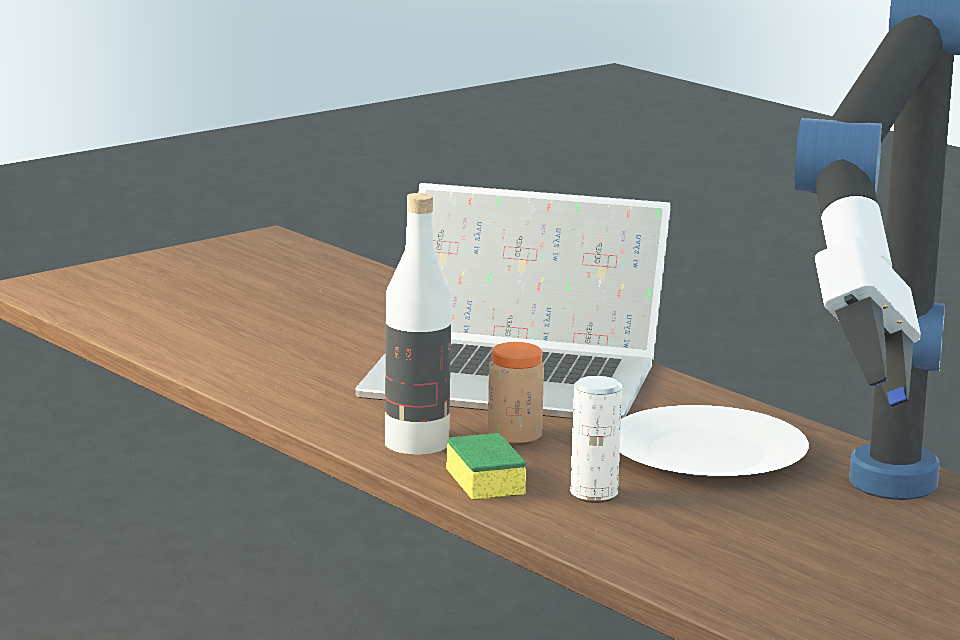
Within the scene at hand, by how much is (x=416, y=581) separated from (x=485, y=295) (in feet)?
5.052

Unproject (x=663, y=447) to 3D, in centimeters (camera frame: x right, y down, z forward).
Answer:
(21.6, 15.0, 287.7)

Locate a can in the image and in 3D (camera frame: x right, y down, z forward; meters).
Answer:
(596, 439), at (0.128, 0.132, 2.691)

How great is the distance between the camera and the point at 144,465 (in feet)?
17.091

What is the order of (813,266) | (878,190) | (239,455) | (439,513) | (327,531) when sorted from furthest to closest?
(878,190) → (813,266) → (239,455) → (327,531) → (439,513)

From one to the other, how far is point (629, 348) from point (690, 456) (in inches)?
13.73

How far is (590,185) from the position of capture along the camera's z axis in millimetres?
7530

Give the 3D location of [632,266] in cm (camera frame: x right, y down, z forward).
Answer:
(19.9, -7.0, 319.2)

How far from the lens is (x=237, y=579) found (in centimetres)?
465.5

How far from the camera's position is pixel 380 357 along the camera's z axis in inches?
125.28

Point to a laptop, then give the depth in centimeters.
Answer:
(546, 288), 320.9 centimeters

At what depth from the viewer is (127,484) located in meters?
5.104

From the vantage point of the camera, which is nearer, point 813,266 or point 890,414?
point 890,414

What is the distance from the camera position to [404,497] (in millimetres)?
2755

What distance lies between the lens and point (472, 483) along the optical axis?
106.79 inches

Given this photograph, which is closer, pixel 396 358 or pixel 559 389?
pixel 396 358

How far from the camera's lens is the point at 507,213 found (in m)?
3.237

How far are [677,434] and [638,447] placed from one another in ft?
0.257

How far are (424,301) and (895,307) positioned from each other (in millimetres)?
611
